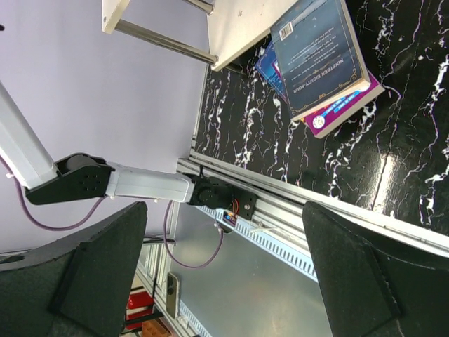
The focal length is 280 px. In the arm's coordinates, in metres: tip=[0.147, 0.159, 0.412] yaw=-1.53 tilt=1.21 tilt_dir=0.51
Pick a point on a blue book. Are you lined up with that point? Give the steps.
Blue book: at (323, 69)
Where the gripper would land if it went straight down: (437, 202)
Offset right in the picture ≈ -0.118 m
Offset up in the picture ≈ 0.224 m
Picture right, in the arm's axes = (cos(yaw), sin(yaw)) = (cos(-1.53), sin(-1.53)) = (0.041, -0.999)
Picture up, in the arm's axes = (-sin(yaw), cos(yaw)) = (0.999, 0.041)
Move = offset right × picture right + offset up × picture up = -0.118 × (0.041, -0.999) + 0.224 × (0.999, 0.041) = (0.219, 0.127) m
New position = tip + move = (0.147, 0.159) + (0.219, 0.127) = (0.366, 0.286) m
Length of the move = √(0.219² + 0.127²) = 0.253 m
Lined up (within 0.02 m)? 0.253 ≥ 0.02, so no
